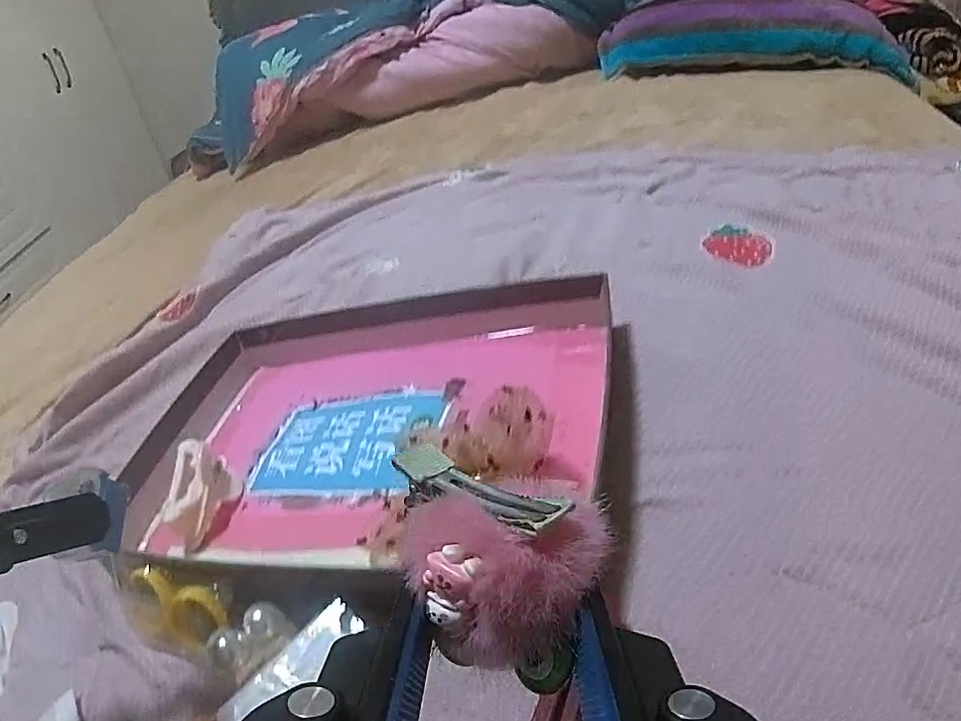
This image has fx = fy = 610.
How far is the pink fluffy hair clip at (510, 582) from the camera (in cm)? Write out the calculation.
Actual size ≈ 3.3 cm
Opposite edges: (405, 574), (589, 588)
Apparent size = √((589 − 405)² + (588 − 574)²) = 185 px
Depth = focal length × actual size / apparent size = 610 × 3.3 / 185 = 10.9 cm
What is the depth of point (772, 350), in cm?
33.2
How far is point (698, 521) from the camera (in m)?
0.263
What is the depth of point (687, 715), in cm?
7.3
